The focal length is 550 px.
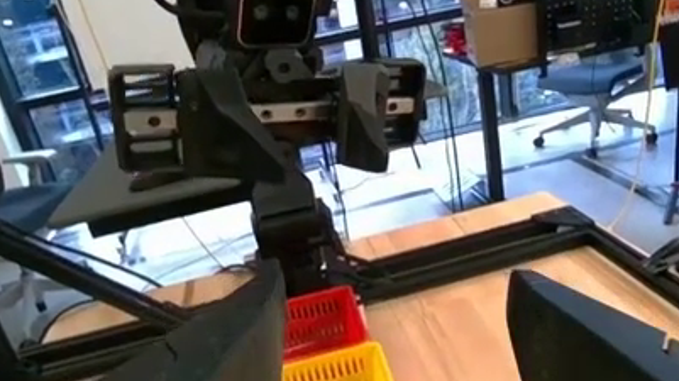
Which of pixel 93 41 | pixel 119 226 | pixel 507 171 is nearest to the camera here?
pixel 119 226

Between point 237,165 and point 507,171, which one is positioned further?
point 507,171

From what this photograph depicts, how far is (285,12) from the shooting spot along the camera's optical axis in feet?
1.041

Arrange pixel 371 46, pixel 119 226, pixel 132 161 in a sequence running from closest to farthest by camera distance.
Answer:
pixel 132 161 → pixel 119 226 → pixel 371 46

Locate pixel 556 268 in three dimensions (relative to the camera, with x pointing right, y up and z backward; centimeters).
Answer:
(26.5, -9.5, -66.1)

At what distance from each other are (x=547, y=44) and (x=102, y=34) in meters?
2.200

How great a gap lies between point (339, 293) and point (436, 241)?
0.770ft

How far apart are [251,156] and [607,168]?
10.350 ft

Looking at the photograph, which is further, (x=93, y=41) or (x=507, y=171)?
(x=507, y=171)

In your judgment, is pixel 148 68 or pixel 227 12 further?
pixel 227 12

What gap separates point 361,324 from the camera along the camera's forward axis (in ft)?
1.798

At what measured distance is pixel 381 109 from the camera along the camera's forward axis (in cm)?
31.8

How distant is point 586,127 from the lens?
11.676 feet

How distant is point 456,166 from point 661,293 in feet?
8.778

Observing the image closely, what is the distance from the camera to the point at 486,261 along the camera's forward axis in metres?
0.691

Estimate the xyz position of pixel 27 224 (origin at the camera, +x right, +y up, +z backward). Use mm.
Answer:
(-1259, -138, -2228)

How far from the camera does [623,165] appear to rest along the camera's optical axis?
3006 mm

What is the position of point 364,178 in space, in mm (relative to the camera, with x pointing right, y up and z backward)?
(166, 75, -3506)

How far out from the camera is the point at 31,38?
128.13 inches

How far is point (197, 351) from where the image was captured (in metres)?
0.071

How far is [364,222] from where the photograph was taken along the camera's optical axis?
2912mm

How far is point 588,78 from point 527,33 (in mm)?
1091

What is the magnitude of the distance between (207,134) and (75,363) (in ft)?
1.598
